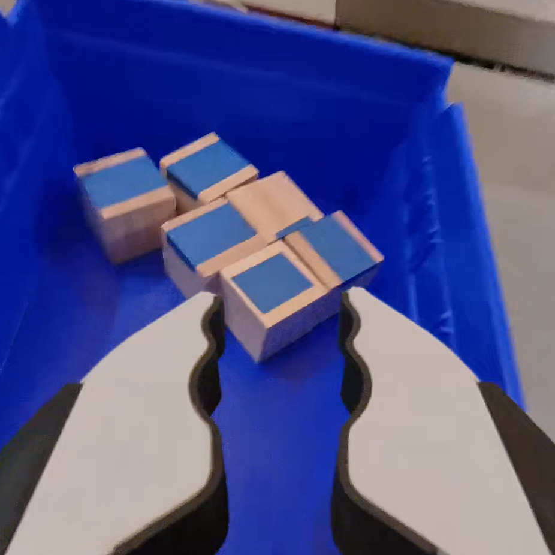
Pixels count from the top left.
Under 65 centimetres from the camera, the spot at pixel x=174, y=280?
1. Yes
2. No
1
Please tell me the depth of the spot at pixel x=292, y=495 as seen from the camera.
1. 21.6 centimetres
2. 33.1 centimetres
1
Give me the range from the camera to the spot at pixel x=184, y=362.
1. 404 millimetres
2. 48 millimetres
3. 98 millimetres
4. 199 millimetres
3
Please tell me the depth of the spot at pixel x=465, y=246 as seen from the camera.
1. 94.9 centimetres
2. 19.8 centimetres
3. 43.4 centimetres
2
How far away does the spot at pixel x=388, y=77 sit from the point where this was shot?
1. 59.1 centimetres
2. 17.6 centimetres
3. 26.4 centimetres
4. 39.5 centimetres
3
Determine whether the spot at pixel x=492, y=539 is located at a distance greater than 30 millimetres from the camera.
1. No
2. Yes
2
